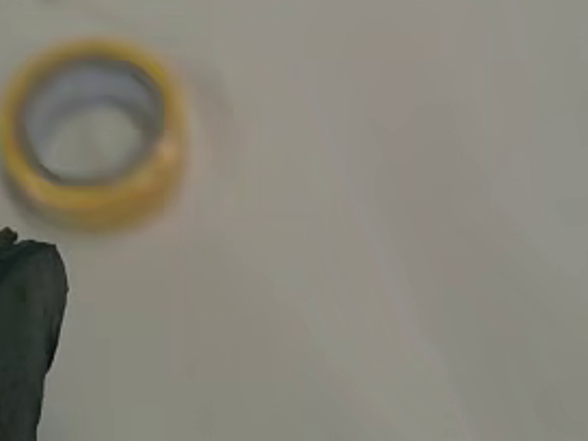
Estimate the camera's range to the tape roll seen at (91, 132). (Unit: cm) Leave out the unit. 20.0
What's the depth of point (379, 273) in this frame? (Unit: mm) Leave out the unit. 183
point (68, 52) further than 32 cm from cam no
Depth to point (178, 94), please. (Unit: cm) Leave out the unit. 20.0
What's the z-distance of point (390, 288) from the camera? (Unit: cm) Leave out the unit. 18.1
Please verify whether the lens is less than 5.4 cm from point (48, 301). no
